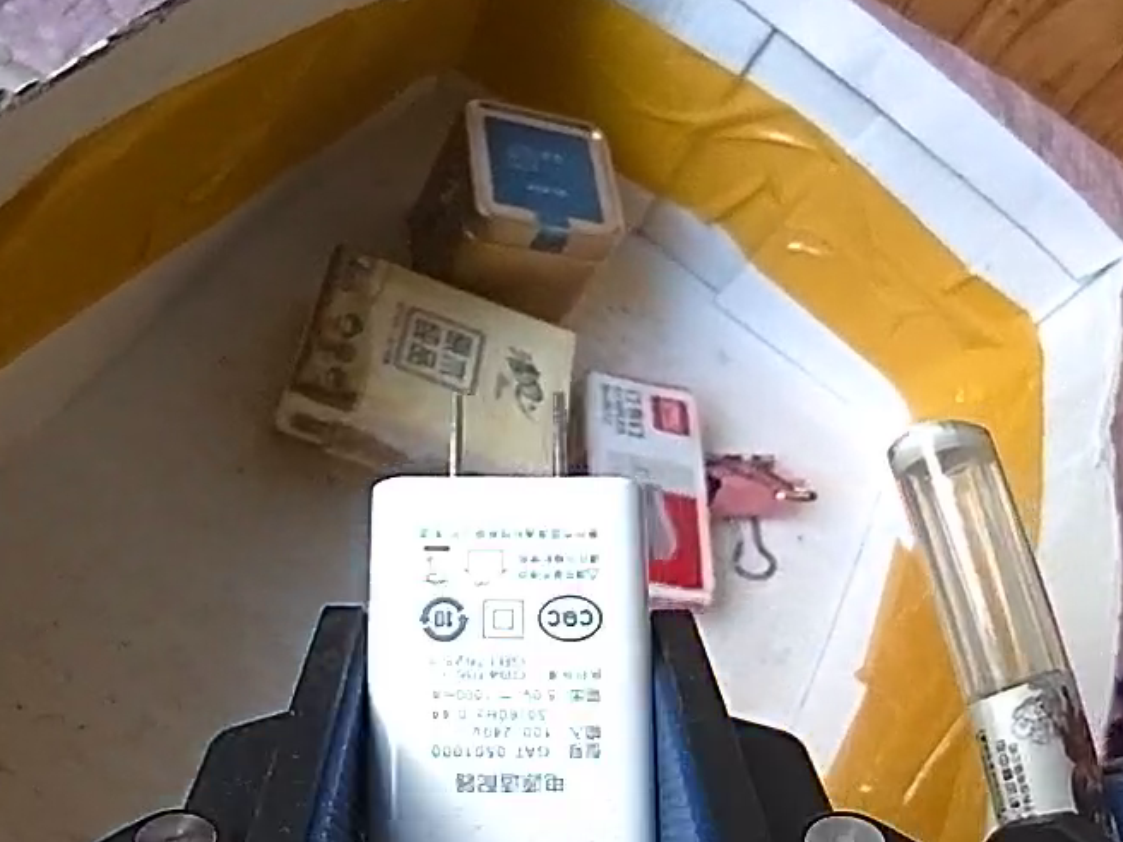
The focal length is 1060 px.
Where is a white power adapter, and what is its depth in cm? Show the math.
Pixel: (507, 587)
Endpoints: (367, 670), (649, 670)
Span in the image = 649 - 367 = 282 px
True span ≈ 2.9 cm
Distance = focal length · true span / span in the image = 1060 · 2.9 / 282 = 10.9 cm
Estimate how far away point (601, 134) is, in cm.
31.6
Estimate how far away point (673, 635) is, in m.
0.11
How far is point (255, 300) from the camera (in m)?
0.30
